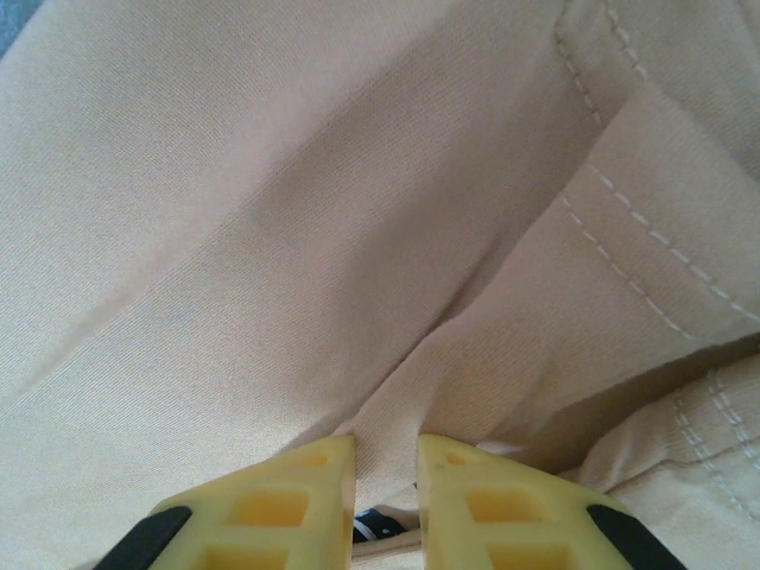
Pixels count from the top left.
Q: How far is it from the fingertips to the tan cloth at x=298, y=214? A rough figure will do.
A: It's 5 cm.
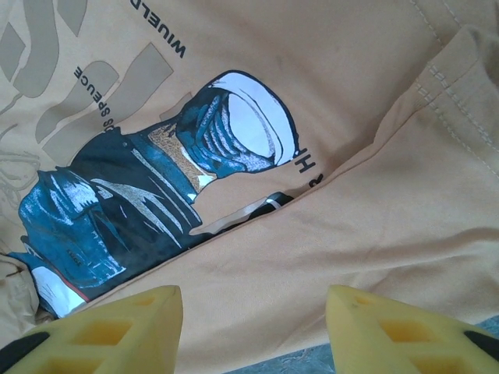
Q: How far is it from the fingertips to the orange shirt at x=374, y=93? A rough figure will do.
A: It's 9 cm.
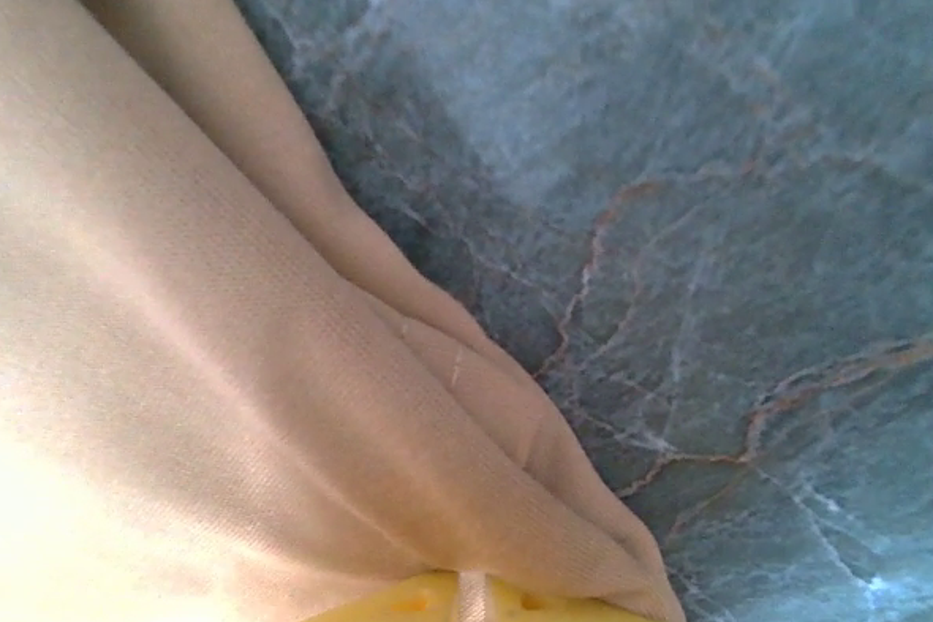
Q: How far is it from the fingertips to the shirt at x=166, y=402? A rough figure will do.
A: It's 5 cm.
